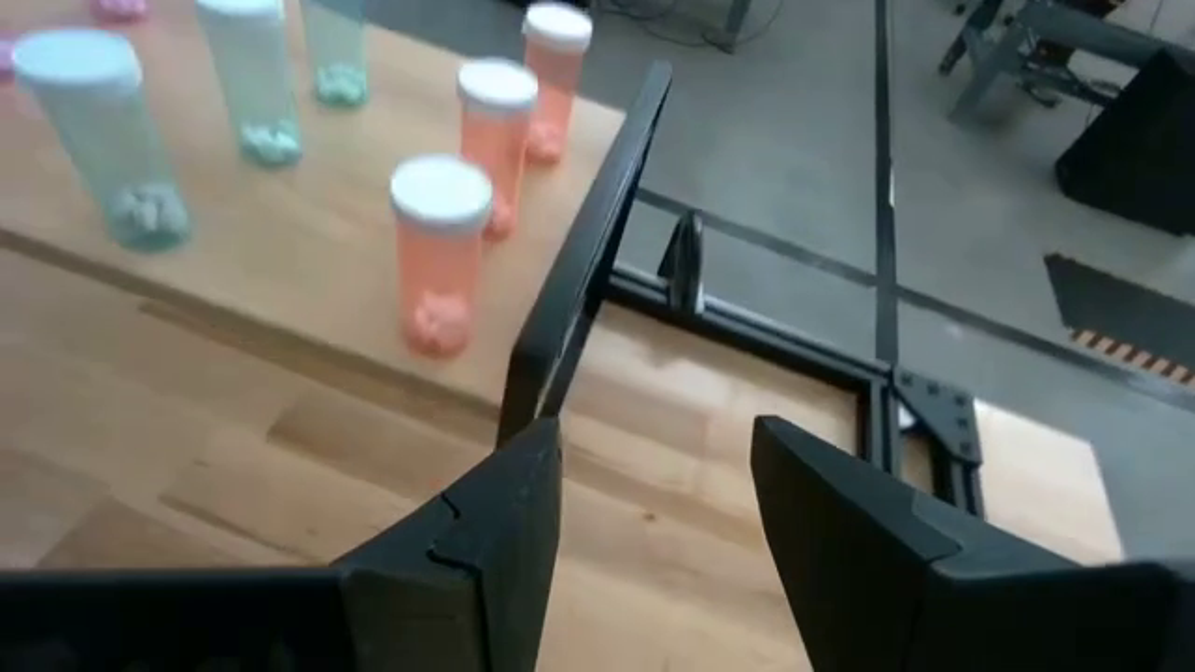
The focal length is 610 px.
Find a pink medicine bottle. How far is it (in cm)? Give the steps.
Pixel: (441, 193)
Opposite edges: (398, 256), (480, 256)
Apparent size = 480 - 398 = 82 px
Physical size ≈ 2.3 cm
Distance = focal length × physical size / apparent size = 610 × 2.3 / 82 = 17.1 cm
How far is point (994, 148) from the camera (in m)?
2.79
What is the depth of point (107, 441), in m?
0.30
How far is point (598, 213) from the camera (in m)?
0.21
